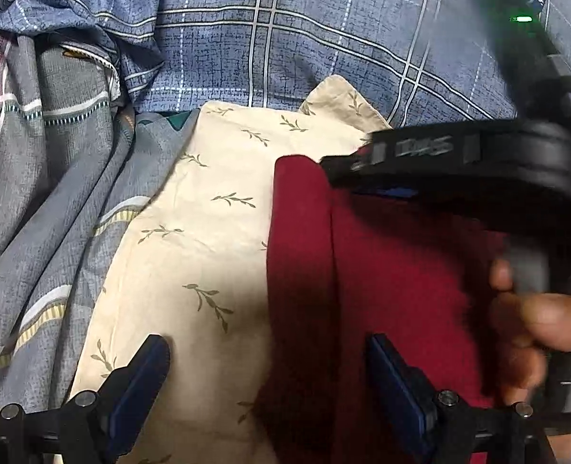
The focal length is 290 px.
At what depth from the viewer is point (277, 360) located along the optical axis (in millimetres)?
115

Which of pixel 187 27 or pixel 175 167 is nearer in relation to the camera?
pixel 175 167

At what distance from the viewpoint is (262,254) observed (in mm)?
146

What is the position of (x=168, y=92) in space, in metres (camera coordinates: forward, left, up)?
(0.257, 0.114, 0.143)

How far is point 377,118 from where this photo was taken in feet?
0.830

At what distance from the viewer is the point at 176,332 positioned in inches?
4.50

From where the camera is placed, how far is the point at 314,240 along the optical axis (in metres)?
0.141

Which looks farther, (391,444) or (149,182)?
(149,182)

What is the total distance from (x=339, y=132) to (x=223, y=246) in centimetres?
16.3

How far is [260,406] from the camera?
0.345ft

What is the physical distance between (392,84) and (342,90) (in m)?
0.053

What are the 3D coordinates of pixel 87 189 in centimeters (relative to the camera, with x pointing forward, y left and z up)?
(16.5, 13.2, 3.2)

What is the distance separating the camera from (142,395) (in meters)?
0.077

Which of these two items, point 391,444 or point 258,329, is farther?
point 258,329

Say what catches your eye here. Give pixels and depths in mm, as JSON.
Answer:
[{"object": "cream leaf-print pillow", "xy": [195, 252], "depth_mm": 138}]

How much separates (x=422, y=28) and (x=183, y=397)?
1.121 ft

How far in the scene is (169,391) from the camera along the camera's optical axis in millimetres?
99

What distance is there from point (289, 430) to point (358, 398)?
0.030m
